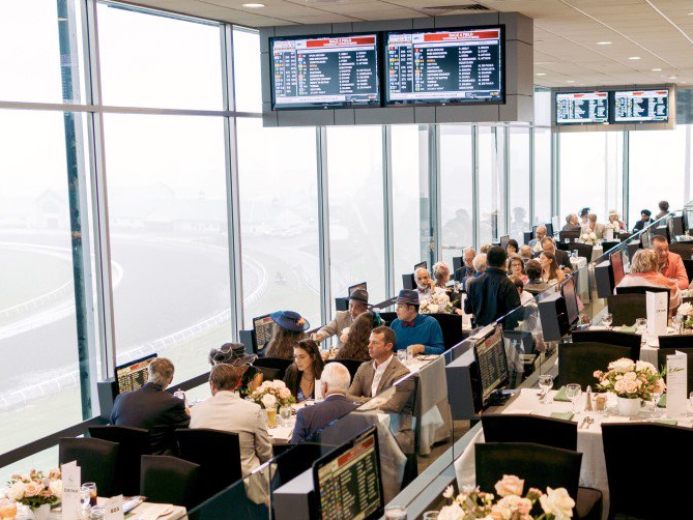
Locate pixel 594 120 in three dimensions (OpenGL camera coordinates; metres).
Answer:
(5.35, 3.01, -19.87)

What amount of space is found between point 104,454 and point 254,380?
154 centimetres

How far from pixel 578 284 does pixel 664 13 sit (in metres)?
3.10

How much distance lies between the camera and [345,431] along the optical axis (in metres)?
4.37

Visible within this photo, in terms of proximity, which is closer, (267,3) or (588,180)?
(267,3)

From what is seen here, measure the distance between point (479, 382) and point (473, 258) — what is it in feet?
22.8

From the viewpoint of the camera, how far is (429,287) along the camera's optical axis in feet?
36.9

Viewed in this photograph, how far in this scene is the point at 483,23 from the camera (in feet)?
30.1

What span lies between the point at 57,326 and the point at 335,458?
5478mm

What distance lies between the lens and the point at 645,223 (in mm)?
18803

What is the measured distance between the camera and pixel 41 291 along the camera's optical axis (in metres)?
8.26

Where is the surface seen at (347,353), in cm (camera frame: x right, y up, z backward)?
(1, -79, -784)

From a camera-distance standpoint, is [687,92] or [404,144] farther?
[687,92]

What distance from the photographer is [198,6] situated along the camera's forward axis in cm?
895

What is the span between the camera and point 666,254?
10153mm

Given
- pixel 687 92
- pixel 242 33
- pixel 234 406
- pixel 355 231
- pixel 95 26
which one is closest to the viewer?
pixel 234 406

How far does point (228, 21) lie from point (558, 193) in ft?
54.1

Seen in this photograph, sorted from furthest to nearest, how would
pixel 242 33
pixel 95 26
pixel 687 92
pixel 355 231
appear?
pixel 687 92 → pixel 355 231 → pixel 242 33 → pixel 95 26

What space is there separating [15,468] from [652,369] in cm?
519

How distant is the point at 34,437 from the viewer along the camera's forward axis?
318 inches

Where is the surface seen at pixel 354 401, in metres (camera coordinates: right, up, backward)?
(0.06, -1.03, -6.78)

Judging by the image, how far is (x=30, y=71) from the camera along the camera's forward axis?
7.86 metres

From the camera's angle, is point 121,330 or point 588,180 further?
point 588,180
